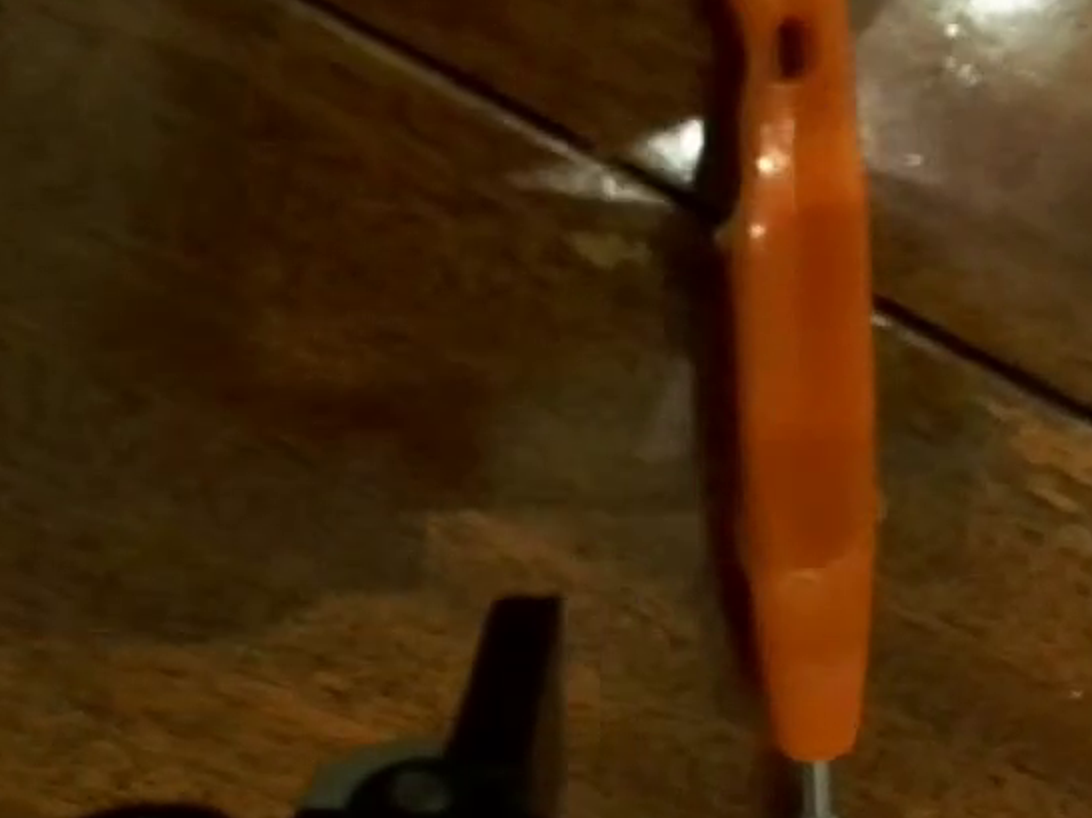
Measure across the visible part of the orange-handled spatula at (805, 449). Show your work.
Actual span ≈ 1.8 cm
Endpoints: (732, 453), (877, 446)
Span in pixels = √((877 - 732)² + (453 - 446)²) = 145 px
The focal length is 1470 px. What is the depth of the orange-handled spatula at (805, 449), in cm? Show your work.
Distance = focal length · actual span / span in pixels = 1470 · 1.8 / 145 = 18.2 cm
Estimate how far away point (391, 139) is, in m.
0.165
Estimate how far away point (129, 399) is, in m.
0.169
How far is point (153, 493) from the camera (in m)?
0.174
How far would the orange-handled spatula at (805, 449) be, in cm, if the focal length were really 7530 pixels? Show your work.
Distance = focal length · actual span / span in pixels = 7530 · 1.8 / 145 = 93.5 cm
